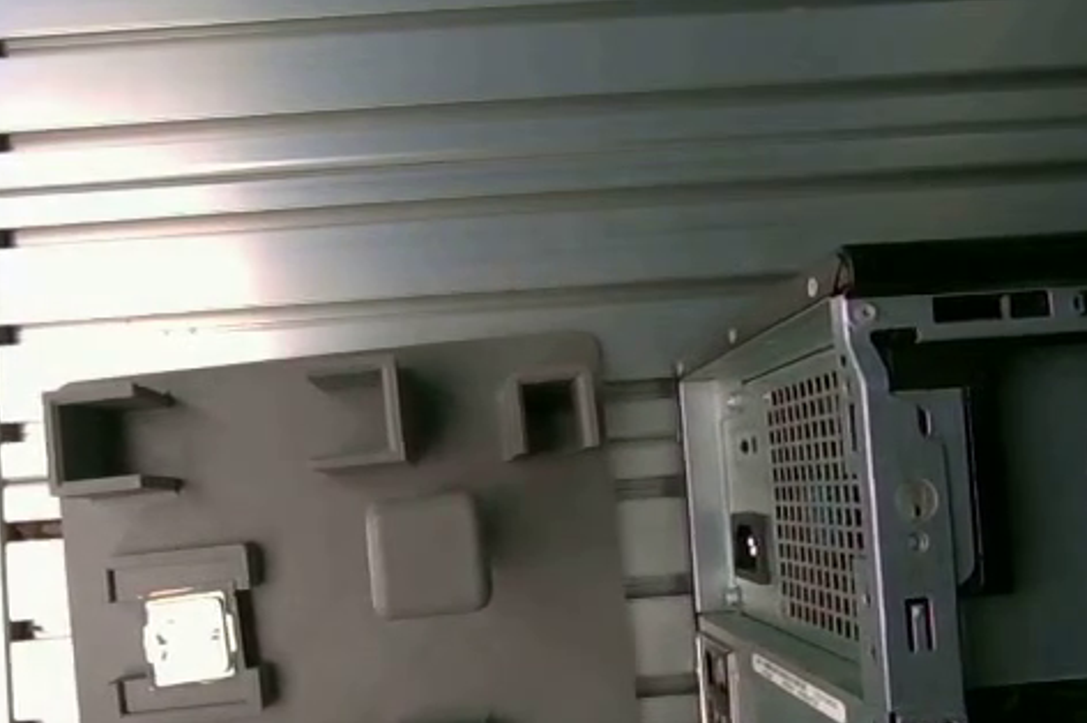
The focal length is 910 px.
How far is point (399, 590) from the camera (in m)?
0.220
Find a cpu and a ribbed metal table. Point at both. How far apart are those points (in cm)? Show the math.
Cpu: pixel (192, 636), depth ~ 34.5 cm
Ribbed metal table: pixel (445, 97), depth ~ 37.4 cm
Offset across the image ~ 23.6 cm
Depth offset = 37.4 - 34.5 = 2.9 cm
Straight-line distance = sqrt(offset across the image**2 + depth offset**2) = sqrt(23.6**2 + 2.9**2) = 23.8 cm
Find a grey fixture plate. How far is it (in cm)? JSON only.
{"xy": [445, 675], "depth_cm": 35.8}
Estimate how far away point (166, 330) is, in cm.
36.8
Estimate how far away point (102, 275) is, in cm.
36.9
